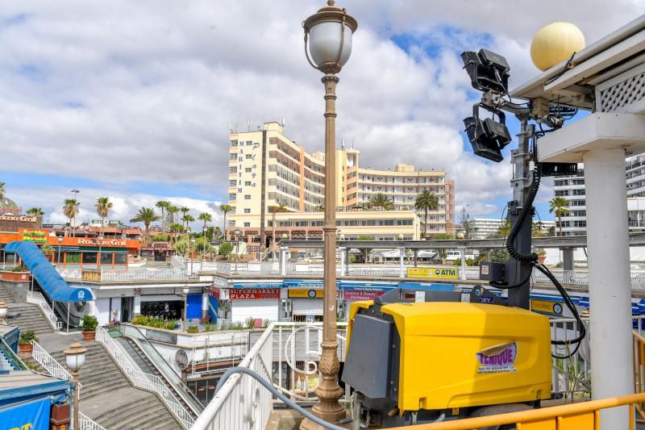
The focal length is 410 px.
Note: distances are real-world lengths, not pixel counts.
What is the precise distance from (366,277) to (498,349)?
25108 millimetres

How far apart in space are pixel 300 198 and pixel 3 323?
200 ft

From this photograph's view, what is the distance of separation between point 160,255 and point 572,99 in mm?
62313

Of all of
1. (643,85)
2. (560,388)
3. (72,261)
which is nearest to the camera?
(643,85)

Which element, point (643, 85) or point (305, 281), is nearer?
point (643, 85)

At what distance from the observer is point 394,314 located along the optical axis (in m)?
3.70

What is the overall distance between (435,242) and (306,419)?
2592cm

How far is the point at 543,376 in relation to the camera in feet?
13.2

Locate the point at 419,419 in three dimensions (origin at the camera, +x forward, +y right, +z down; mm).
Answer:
(3635, 865, 1824)

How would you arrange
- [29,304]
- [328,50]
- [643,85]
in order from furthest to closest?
[29,304], [328,50], [643,85]

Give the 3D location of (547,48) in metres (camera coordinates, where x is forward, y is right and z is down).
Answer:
(4.18, 2.31, -1.70)

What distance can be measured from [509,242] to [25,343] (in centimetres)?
2160

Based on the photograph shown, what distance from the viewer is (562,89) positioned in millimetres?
3924

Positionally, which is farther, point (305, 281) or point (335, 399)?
point (305, 281)

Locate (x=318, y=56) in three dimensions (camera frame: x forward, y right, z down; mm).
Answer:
(4930, -44, -1919)

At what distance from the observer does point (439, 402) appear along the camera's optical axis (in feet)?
11.8

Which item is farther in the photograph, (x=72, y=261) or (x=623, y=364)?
(x=72, y=261)

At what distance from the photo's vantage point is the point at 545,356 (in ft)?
13.2

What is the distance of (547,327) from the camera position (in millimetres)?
4082

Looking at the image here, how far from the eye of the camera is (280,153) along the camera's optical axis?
2692 inches

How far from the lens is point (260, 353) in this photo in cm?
471

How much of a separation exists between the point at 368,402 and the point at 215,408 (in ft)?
7.00

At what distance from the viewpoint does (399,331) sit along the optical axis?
3.60 metres
